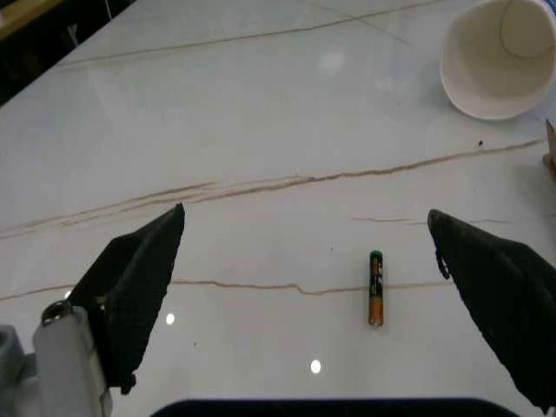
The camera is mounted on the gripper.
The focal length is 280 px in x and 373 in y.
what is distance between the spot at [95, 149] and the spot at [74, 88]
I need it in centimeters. 21.4 cm
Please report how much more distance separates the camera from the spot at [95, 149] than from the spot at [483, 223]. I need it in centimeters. 17.1 cm
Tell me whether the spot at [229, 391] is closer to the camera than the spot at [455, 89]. Yes
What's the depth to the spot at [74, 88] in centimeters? 50.8 cm
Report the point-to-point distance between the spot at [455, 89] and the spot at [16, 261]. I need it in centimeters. 45.8 cm
